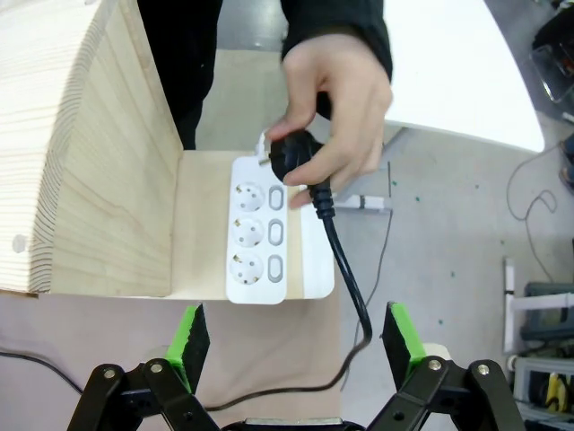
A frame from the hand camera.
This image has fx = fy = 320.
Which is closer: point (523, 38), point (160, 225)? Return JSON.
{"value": "point (160, 225)"}
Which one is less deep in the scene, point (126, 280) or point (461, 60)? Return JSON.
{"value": "point (126, 280)"}
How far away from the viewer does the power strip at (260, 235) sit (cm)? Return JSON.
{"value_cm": 37.2}
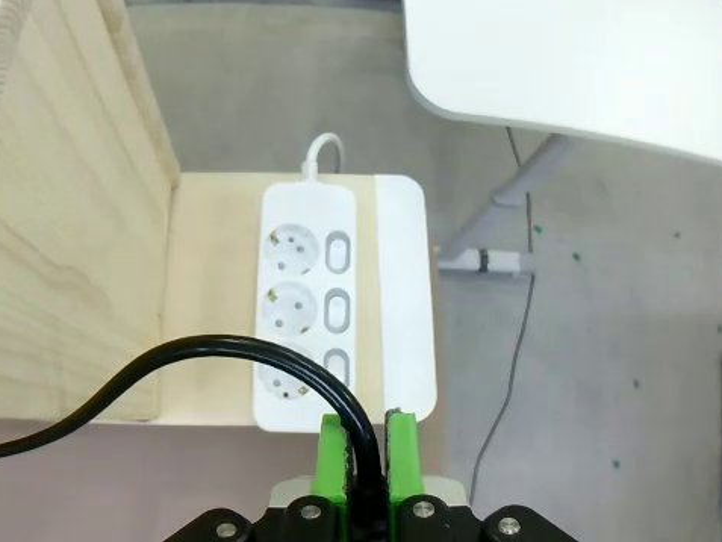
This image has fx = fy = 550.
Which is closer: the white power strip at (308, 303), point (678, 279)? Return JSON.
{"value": "white power strip at (308, 303)"}
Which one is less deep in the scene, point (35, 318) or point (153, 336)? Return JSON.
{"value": "point (35, 318)"}
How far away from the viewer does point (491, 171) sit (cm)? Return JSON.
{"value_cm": 156.8}
